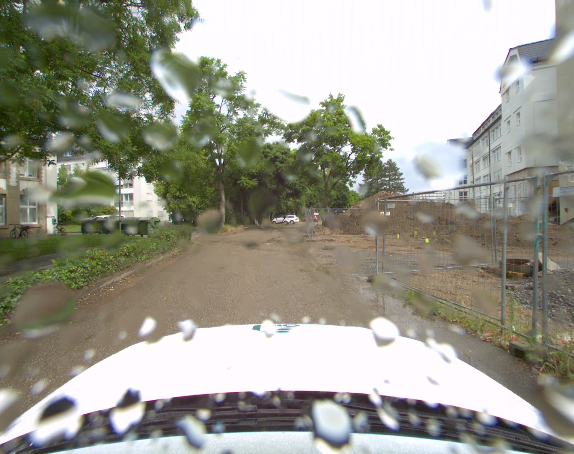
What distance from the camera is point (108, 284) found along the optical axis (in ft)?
20.5

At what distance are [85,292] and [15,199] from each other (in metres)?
22.7

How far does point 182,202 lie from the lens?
3762cm

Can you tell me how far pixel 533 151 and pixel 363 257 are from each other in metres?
32.0

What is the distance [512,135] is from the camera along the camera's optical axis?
3644 cm

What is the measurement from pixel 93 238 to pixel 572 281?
21435mm

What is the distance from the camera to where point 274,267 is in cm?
944

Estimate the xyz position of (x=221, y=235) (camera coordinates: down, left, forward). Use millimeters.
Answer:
(652, 5352, 23386)

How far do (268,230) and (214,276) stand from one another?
2126 cm

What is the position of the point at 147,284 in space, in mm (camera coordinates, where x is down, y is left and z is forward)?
(1343, 3342, 6835)

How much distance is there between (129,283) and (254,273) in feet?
10.4

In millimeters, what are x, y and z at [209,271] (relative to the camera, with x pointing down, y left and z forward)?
(1282, 2321, 8573)

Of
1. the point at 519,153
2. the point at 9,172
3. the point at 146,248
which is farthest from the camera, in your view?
the point at 519,153

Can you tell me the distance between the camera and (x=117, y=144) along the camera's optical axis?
21.2 ft

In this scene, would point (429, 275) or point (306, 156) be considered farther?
point (306, 156)

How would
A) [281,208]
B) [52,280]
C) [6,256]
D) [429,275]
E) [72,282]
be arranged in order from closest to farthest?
1. [52,280]
2. [72,282]
3. [429,275]
4. [6,256]
5. [281,208]

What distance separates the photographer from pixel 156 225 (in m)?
20.2

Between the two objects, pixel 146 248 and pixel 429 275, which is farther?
pixel 146 248

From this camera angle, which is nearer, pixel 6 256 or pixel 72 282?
pixel 72 282

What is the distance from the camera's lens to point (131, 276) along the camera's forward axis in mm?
7327

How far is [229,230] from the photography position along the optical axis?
80.4 feet

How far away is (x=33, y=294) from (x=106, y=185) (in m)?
55.6

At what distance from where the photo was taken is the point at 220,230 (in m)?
24.0
